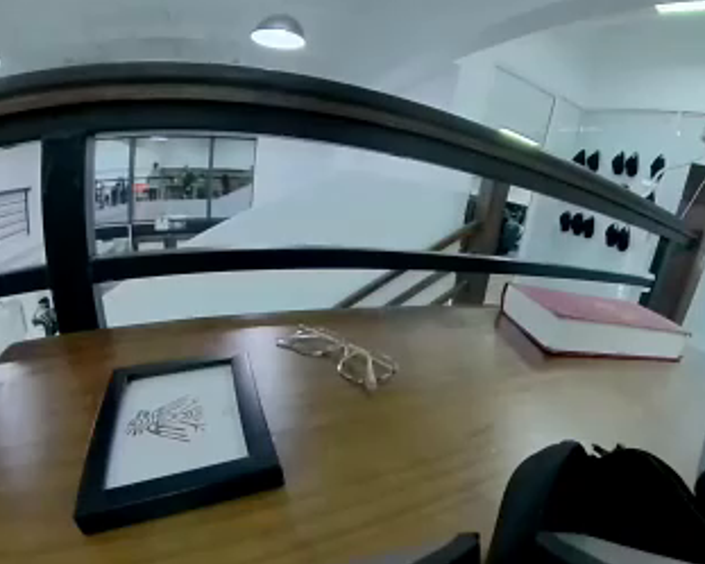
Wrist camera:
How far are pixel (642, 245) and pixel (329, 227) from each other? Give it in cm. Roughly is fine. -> 285 cm
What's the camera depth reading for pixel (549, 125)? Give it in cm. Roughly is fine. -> 336 cm
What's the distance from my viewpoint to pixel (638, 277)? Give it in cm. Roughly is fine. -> 79 cm
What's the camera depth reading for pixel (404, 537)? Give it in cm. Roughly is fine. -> 13 cm
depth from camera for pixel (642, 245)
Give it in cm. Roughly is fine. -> 256 cm
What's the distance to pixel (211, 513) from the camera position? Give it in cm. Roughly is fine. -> 16 cm
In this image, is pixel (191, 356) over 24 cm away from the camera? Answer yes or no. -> yes
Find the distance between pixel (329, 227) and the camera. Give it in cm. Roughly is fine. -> 222 cm
